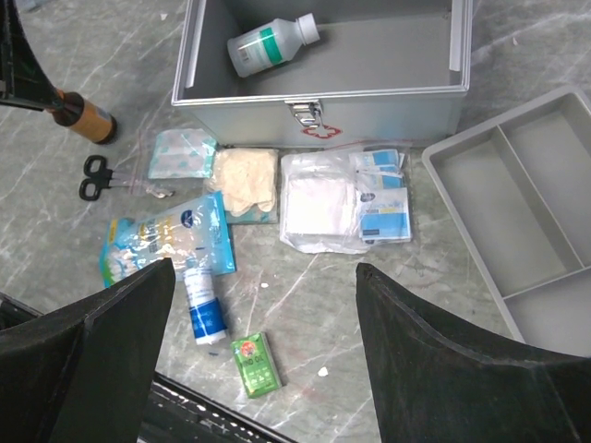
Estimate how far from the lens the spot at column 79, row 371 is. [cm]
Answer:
It's 7.9 centimeters away.
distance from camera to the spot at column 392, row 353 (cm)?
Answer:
About 10.1 centimeters.
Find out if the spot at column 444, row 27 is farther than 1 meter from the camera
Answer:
no
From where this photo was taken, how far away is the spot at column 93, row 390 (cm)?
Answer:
8.5 centimeters from the camera.
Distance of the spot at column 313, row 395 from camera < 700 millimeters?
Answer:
yes
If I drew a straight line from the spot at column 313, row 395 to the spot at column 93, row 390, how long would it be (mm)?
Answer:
Just about 347 millimeters.
